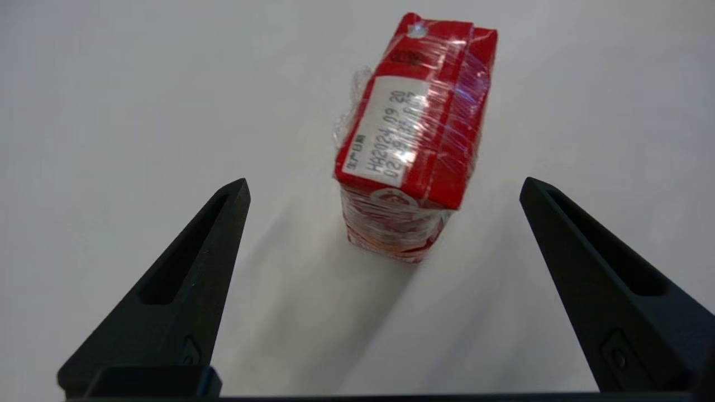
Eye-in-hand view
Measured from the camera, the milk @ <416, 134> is 83 mm away.
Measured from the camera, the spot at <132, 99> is 184 mm away.
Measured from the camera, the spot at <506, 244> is 161 mm away.
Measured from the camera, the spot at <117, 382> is 57 mm away.
